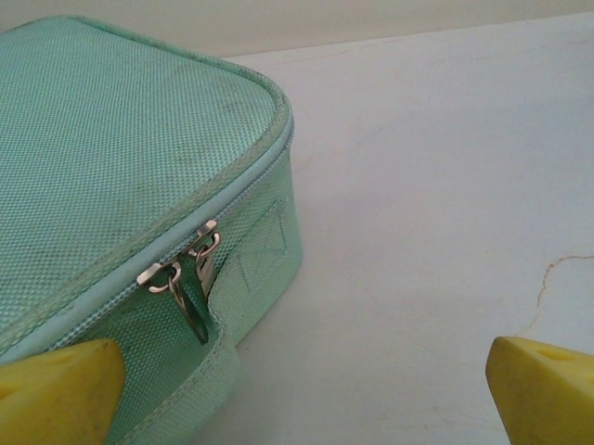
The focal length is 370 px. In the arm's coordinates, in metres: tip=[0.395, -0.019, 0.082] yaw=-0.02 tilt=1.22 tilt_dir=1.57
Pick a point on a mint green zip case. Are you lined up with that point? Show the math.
Mint green zip case: at (111, 147)
Spot straight below the gripper: (316, 432)
Error right in the image ≈ -0.064 m
Error up in the image ≈ 0.067 m
Image right, in the arm's axes = (cos(yaw), sin(yaw)) = (cos(-0.02), sin(-0.02)) = (1.000, -0.020)
Image up, in the arm's axes = (-sin(yaw), cos(yaw)) = (0.020, 1.000)
Move = error right × image right + error up × image up = -0.064 × (1.000, -0.020) + 0.067 × (0.020, 1.000) = (-0.063, 0.068) m
New position = tip + move = (0.395, -0.019) + (-0.063, 0.068) = (0.332, 0.049) m
Distance to move = √((-0.063)² + 0.068²) = 0.093 m
Lined up (within 0.02 m)? 0.093 ≥ 0.02, so no
